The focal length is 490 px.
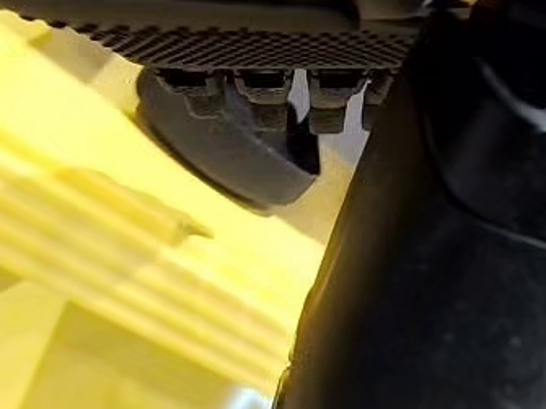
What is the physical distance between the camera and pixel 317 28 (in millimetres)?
63

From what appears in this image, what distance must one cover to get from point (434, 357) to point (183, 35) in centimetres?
5.6

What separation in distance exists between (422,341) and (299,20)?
0.044 metres

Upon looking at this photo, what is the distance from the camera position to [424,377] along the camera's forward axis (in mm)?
67

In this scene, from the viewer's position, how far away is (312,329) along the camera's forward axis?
79mm

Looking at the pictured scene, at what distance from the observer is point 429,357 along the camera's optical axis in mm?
65

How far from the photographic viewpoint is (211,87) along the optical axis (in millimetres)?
130

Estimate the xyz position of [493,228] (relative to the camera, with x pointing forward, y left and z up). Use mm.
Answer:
(55, -25, -3)

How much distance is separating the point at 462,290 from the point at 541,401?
0.071 ft

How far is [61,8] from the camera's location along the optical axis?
6.2 cm

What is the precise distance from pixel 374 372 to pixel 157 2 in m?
0.056

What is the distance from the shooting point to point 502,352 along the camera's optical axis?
62 millimetres

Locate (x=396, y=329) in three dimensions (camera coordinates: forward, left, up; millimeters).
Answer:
(65, -16, -16)

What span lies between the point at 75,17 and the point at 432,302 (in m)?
0.058

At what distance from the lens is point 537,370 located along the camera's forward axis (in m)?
0.063

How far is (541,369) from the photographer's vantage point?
63 millimetres

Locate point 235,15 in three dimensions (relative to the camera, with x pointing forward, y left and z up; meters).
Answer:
(0.060, 0.005, 0.024)
